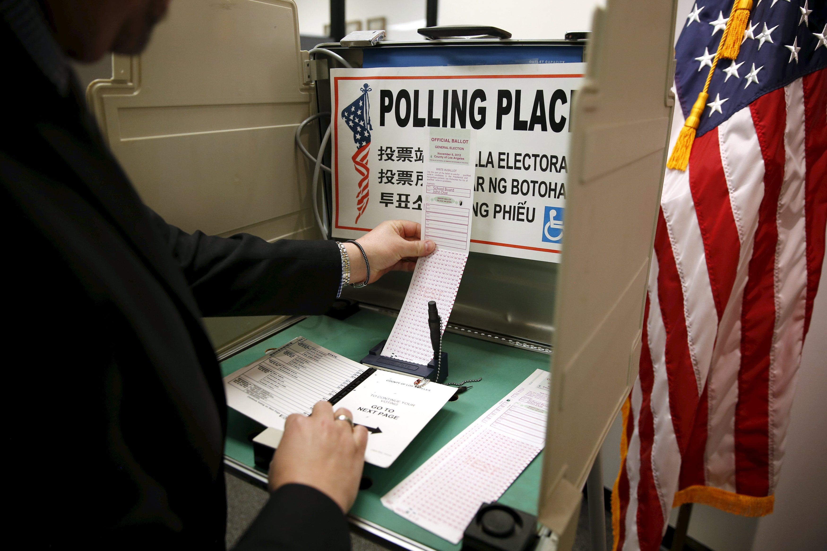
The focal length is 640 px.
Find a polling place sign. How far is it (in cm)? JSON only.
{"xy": [497, 140], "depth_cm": 88.5}
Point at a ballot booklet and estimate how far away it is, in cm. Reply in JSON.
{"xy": [337, 387], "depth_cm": 80.6}
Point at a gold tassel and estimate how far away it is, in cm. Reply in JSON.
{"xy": [687, 135], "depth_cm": 107.6}
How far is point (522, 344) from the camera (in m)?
0.968
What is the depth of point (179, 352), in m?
0.563
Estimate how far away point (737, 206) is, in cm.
103.1
